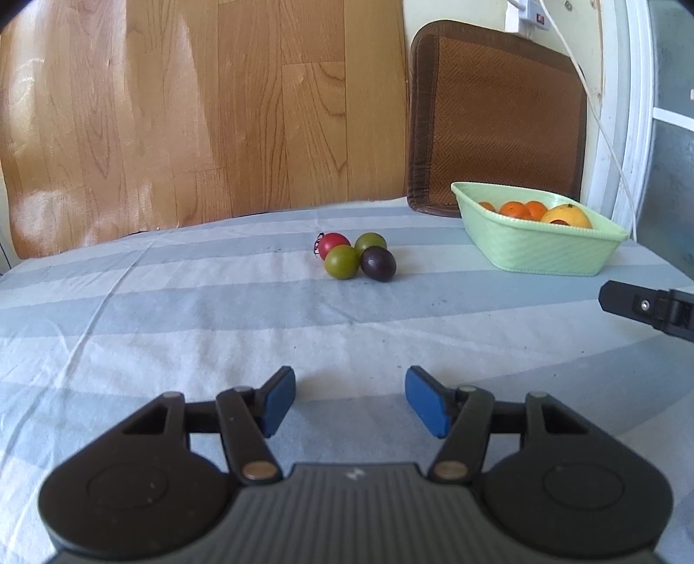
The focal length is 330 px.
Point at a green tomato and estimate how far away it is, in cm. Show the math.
Location: (341, 263)
Opposite edges: (324, 262), (358, 262)
Size in the image = 358 - 324 = 34 px
Real size ≈ 2.7 cm
Depth = focal length * real size / size in the image = 330 * 2.7 / 34 = 26.2 cm
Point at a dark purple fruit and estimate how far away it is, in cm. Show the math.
Location: (377, 261)
Opposite edges: (361, 255), (395, 272)
Size in the image = sqrt((395 - 361)^2 + (272 - 255)^2) = 38 px
Real size ≈ 2.9 cm
Depth = focal length * real size / size in the image = 330 * 2.9 / 38 = 25.2 cm
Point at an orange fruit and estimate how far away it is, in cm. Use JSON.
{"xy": [516, 210], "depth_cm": 33.7}
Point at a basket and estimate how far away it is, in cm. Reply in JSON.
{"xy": [516, 245], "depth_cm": 25.1}
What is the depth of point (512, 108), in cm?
41.6
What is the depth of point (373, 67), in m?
0.376
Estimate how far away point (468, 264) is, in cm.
28.8
